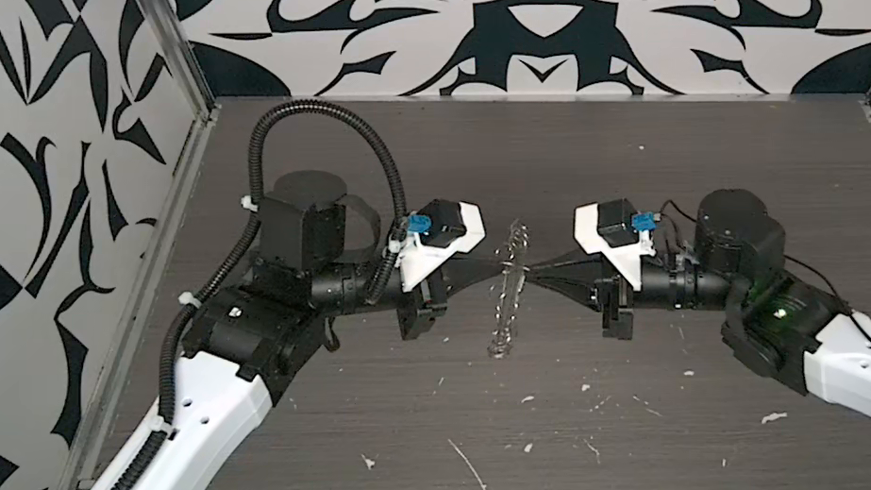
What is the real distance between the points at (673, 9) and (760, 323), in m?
0.666
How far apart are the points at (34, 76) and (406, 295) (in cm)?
56.6
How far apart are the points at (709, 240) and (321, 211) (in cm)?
31.5
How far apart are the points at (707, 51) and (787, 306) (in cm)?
69.8
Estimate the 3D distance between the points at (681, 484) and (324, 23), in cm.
84.2
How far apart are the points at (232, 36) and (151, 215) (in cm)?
31.4
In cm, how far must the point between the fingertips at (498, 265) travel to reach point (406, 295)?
10.4
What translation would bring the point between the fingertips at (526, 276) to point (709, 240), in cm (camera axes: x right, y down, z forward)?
15.0, -4.2, -8.7
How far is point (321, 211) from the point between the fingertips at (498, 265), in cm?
19.8
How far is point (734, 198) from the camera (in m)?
0.598
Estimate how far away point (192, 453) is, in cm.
46.5
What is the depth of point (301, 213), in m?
0.536
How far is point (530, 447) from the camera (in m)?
0.864
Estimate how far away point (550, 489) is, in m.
0.836
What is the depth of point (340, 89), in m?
1.262
